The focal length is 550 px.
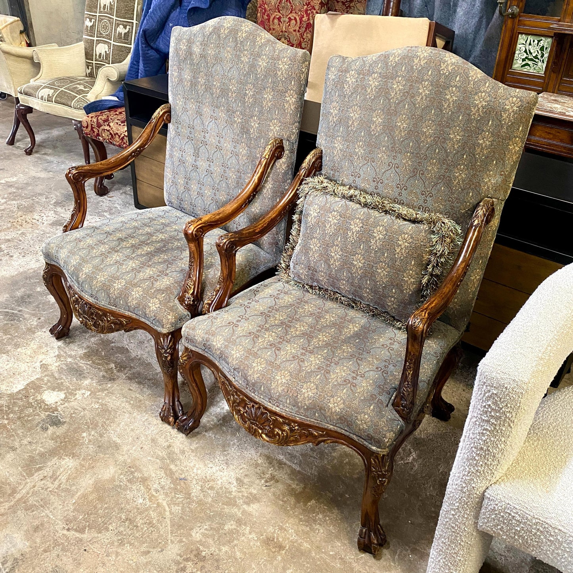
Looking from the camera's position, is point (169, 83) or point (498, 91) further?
point (169, 83)

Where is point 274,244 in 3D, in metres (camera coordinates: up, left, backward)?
(0.14, 0.04, -1.83)

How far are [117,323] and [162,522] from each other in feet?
1.97

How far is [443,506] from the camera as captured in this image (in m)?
1.16

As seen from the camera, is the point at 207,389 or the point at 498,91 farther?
the point at 207,389

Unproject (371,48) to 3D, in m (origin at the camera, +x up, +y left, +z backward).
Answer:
(0.91, -0.32, -2.12)

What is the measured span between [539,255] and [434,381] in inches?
21.1

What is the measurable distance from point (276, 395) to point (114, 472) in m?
0.60

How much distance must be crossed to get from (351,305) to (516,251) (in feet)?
1.96

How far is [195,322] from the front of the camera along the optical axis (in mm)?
1503

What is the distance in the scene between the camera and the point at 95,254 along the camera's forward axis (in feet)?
5.78

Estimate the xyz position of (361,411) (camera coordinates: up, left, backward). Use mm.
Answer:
(-281, -168, -1240)

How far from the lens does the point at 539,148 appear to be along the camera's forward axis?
217 cm

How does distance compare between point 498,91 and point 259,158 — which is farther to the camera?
point 259,158

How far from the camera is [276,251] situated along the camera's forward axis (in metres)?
1.84

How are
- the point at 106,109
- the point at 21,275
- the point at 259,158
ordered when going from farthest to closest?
the point at 106,109 > the point at 21,275 > the point at 259,158

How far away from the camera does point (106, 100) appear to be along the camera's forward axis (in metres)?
3.03

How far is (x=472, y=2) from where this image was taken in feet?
7.50

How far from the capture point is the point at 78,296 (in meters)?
1.78

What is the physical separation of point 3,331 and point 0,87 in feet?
8.78

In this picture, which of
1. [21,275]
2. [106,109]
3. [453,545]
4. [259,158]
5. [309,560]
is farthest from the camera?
[106,109]

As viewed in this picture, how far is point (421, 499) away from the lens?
5.10 ft

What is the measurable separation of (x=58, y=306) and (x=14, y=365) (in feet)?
0.97
